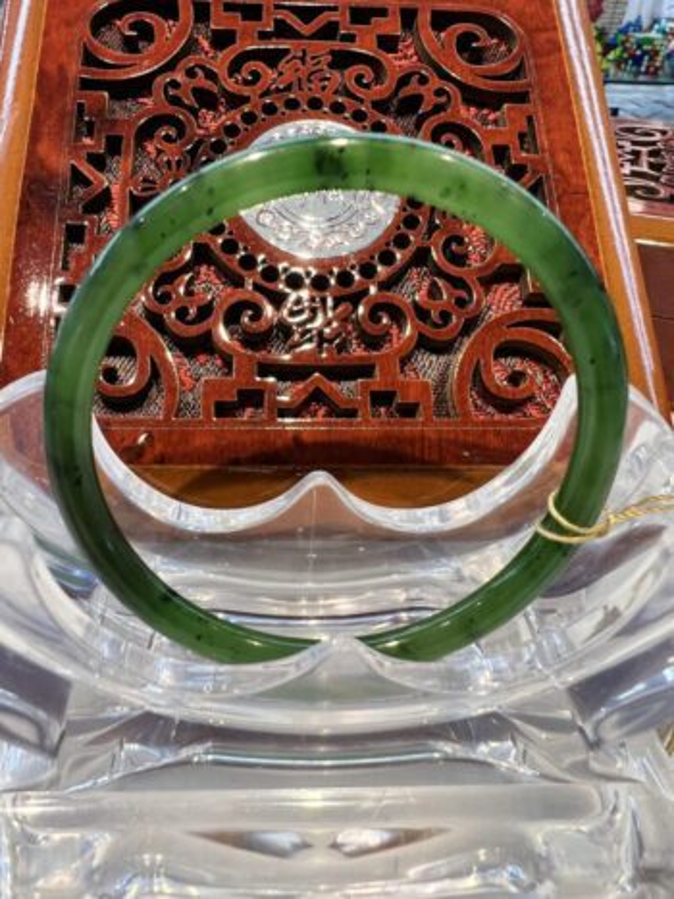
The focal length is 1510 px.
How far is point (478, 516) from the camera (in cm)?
24.1
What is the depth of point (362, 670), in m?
0.190
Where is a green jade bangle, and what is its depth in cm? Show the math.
Location: (264, 187)
Edge pixels: (45, 436), (611, 308)
Size in the image = √((611 - 45)² + (436 - 308)²) = 580 px
True size ≈ 7.3 cm
Depth = focal length · true size / size in the image = 1510 · 7.3 / 580 = 19.0 cm
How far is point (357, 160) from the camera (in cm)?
18.5
